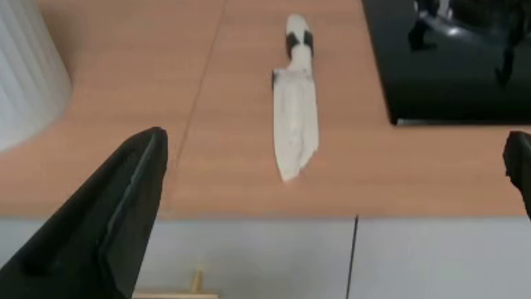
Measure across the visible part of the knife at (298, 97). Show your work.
Actual span ≈ 4.1 cm
Edges: (273, 98), (316, 97)
Span in the image = √((316 - 273)² + (98 - 97)²) = 43 px
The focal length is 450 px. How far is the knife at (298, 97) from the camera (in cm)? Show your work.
Distance from the camera = focal length · actual span / span in the image = 450 · 4.1 / 43 = 42.9 cm
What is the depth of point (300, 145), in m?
0.386
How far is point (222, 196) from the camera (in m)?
0.359
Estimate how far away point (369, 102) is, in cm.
44.5
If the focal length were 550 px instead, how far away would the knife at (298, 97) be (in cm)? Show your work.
Distance from the camera = focal length · actual span / span in the image = 550 · 4.1 / 43 = 52.4 cm
